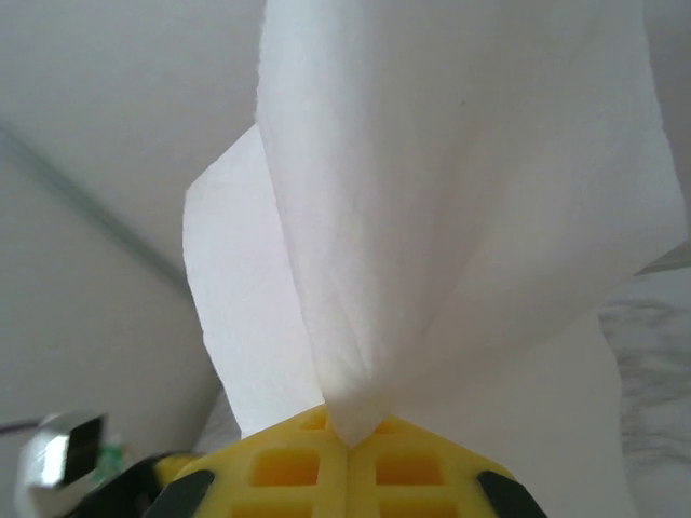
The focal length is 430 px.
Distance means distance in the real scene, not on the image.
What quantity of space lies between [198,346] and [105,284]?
0.865 feet

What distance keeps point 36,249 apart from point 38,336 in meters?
0.162

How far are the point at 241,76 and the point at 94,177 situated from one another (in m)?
0.443

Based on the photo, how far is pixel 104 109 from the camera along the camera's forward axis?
2.223ft

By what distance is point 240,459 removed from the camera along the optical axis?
67 millimetres

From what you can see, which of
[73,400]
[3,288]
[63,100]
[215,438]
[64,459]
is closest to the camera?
[64,459]

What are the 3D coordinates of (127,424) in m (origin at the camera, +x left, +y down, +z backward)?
(0.448, 0.334, -0.868)

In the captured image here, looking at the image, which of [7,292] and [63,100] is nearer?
[63,100]

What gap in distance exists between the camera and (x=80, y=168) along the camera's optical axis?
813 millimetres

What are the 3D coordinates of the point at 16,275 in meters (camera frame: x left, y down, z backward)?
(0.596, 0.024, -0.763)

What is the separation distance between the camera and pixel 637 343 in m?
0.544

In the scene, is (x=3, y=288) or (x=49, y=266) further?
(x=49, y=266)

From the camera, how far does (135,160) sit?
74.9 centimetres

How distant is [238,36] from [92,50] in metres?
0.240

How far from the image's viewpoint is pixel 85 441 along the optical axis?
308mm

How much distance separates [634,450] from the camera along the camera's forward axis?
474 millimetres

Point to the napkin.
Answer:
(454, 194)

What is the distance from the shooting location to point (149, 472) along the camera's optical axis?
0.355m
